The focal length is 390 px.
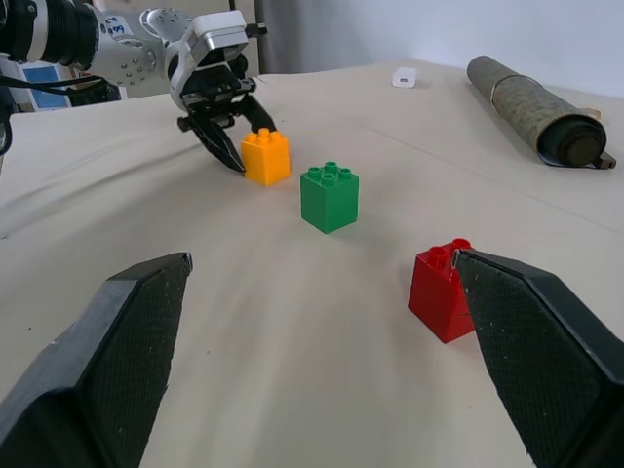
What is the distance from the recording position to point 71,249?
0.28 metres

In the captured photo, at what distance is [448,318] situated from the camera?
190mm

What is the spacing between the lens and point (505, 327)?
79mm

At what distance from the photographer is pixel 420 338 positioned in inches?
7.92

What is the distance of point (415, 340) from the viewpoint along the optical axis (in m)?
0.20

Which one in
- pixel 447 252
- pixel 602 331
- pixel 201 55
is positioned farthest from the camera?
pixel 201 55

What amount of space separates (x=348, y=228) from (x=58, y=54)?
0.28 m

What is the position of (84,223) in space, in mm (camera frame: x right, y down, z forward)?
(-180, -6, 310)

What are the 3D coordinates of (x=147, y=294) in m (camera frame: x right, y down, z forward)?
(-0.031, 0.013, 0.075)

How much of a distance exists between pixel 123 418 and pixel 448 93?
671 millimetres

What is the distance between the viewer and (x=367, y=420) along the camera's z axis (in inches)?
6.49

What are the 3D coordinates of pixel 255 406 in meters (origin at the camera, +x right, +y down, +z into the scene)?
(-0.023, 0.079, 0.172)

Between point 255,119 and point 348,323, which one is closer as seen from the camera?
point 348,323

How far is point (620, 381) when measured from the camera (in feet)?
0.18

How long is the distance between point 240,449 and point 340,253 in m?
0.14

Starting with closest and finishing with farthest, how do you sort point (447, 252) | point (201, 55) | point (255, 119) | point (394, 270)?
point (447, 252), point (394, 270), point (201, 55), point (255, 119)

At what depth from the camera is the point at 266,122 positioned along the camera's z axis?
1.269ft

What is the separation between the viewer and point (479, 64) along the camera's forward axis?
63.5 centimetres

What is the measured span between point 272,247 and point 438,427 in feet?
0.52

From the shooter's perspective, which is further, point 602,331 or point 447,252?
point 447,252

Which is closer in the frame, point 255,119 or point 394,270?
point 394,270

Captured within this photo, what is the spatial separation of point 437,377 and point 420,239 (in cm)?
12.0
